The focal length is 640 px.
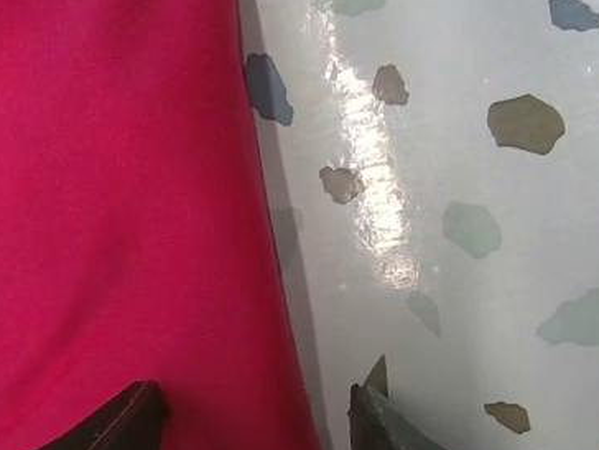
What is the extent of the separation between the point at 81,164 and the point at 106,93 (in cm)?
1.8

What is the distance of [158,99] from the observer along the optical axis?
15.1 centimetres

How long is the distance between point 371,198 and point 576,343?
2.17 inches

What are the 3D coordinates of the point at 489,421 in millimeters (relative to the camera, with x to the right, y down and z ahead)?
(43, 44, 141)

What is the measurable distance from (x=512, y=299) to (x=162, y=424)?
8.3cm

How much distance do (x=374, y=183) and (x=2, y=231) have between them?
9.3 cm

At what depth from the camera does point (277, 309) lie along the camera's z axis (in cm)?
15.1

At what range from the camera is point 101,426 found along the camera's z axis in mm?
109

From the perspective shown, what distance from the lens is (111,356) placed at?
0.154 metres

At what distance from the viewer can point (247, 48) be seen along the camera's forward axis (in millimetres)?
162

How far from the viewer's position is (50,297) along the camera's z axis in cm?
15.7

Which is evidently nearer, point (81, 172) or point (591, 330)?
point (591, 330)

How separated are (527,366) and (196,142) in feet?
0.295

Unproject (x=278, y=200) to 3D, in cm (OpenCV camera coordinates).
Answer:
(-0.5, -0.6, 15.8)

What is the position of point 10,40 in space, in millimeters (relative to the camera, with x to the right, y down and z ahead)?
(-71, -45, 160)

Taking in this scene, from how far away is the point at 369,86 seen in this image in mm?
153

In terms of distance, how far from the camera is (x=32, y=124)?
158 millimetres

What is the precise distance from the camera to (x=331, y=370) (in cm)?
15.2

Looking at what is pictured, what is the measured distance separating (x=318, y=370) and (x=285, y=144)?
0.181 ft
